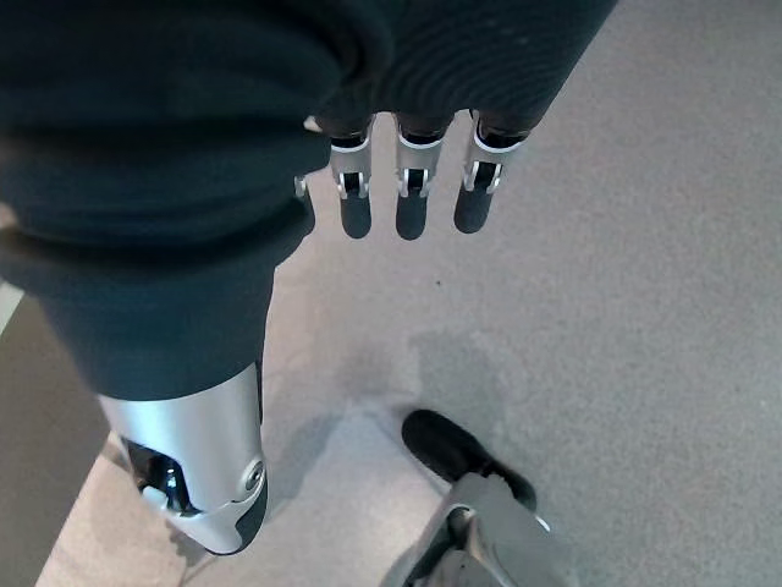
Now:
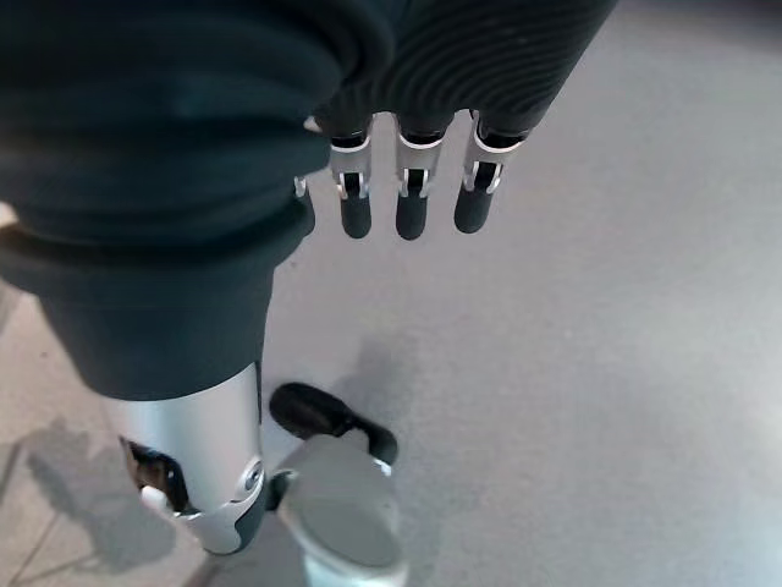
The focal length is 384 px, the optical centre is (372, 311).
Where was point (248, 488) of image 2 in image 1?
on the gripper
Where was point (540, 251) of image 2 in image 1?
[714, 274]
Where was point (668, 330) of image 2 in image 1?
out of view
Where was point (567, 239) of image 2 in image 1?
[750, 261]
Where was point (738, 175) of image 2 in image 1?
out of view
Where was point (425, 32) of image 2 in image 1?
on the gripper
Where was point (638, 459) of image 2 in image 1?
out of view
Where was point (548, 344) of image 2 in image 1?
[719, 387]
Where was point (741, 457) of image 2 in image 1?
out of view
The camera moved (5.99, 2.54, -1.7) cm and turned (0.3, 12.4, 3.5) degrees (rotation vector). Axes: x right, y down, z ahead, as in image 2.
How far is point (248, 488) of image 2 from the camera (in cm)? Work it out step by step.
In image 1: it moves with the camera, so can't triangulate
Depth ≈ 12.4 cm
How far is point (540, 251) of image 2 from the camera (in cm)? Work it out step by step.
In image 1: (714, 274)
Lens distortion: small
With the camera's turn undone = (714, 274) rotated by (-0.3, -12.4, -3.5) degrees = (585, 266)
Parallax in x = 585 - 540 = 45 px
Pixels from centre = 585 - 372 = 213 px
Depth = (focal length · move right - pixels from centre · move ahead) / parallax = (384 · 5.99 - 213 · (-1.7)) / 45 = (2300.16 - (-362.1)) / 45 = 2662.26 / 45 = 59.2 cm
